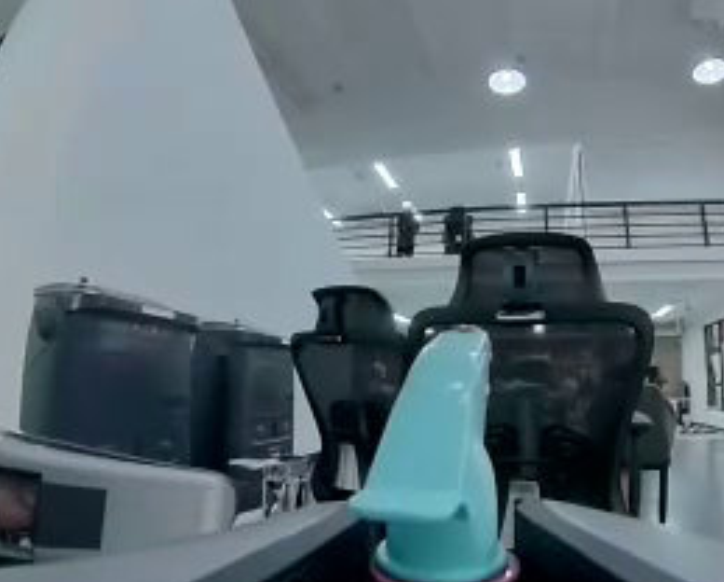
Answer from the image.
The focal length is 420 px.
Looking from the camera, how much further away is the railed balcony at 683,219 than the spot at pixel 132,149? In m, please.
2.91
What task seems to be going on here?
The gripper seems to be holding or picking up a turquoise plastic object.
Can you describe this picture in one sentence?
A glossy turquoise object stands between dark gripper jaws in a bright, high-ceilinged room with black mesh office chairs, dark-sided machines and a railed upper level behind it.
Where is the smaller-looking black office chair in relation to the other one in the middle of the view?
to its left
